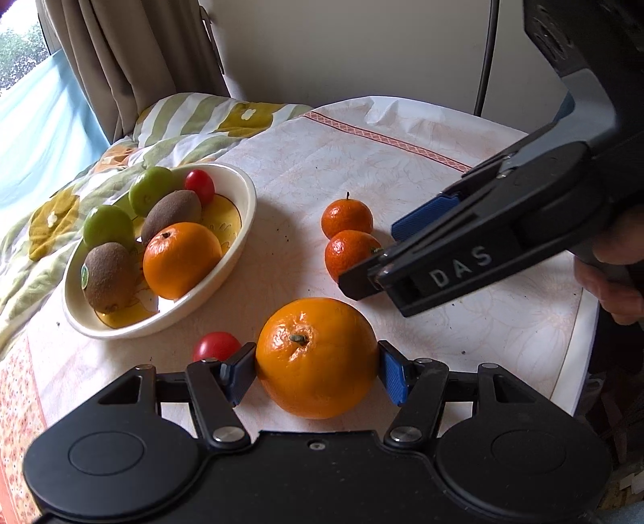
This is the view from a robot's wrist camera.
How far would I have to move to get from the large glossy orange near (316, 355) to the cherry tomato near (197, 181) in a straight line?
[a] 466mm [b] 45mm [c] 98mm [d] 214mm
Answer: [d] 214mm
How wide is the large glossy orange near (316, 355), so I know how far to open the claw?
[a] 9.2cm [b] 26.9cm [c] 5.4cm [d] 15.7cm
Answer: [c] 5.4cm
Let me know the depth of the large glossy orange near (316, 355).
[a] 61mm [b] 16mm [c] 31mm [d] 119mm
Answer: [d] 119mm
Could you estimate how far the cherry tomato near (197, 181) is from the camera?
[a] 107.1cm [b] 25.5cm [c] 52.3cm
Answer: [b] 25.5cm
